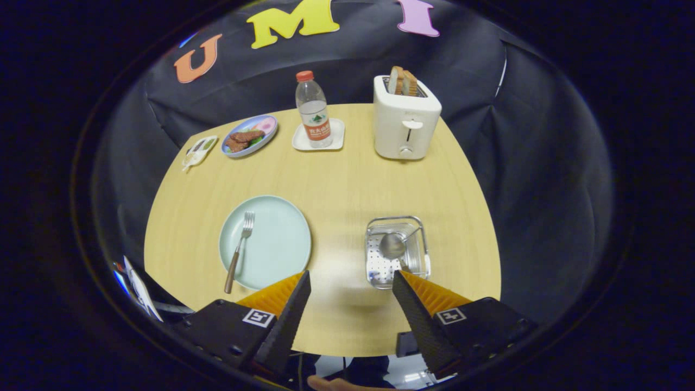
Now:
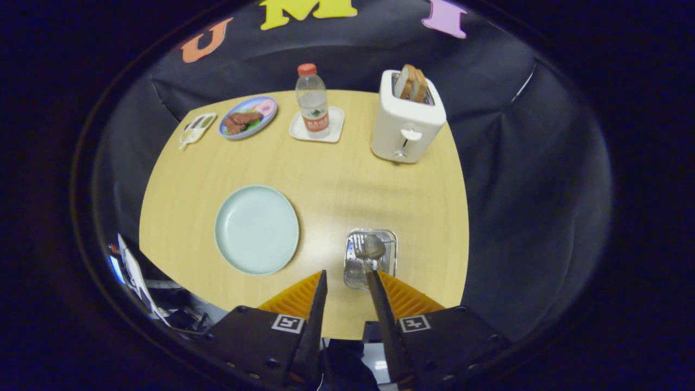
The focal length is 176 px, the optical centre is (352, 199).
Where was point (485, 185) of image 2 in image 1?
[493, 180]
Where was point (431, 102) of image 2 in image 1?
[424, 95]
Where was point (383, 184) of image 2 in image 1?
[394, 183]
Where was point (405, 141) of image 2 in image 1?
[408, 134]
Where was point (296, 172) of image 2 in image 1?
[303, 180]
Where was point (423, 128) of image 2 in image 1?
[422, 117]
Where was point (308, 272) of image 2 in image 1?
[325, 283]
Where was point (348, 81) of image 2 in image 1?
[342, 96]
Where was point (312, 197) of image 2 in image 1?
[322, 203]
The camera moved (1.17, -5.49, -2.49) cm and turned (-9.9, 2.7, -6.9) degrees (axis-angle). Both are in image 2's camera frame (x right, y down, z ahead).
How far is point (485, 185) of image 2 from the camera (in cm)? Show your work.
Same point in image 1: (493, 180)
Lens distortion: too large to triangulate
Depth ~ 65.3 cm
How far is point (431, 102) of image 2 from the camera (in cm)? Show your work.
Same point in image 1: (424, 95)
Lens distortion: too large to triangulate
Depth ~ 26.8 cm
